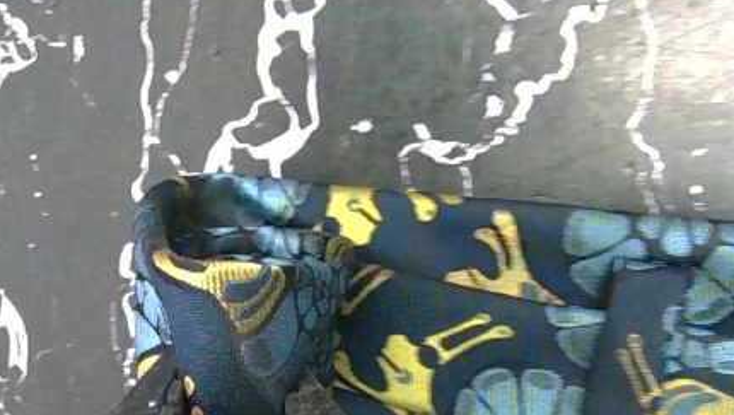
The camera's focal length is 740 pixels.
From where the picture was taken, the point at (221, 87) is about twenty-one centimetres away.
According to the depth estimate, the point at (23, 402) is twenty-four centimetres from the camera.
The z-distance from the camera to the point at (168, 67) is twenty-one centimetres.
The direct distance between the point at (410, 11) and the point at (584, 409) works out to ten centimetres.
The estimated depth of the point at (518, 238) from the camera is seventeen centimetres.
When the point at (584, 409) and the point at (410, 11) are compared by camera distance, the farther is the point at (410, 11).
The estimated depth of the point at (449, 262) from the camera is seventeen centimetres.
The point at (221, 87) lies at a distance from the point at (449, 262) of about eight centimetres.
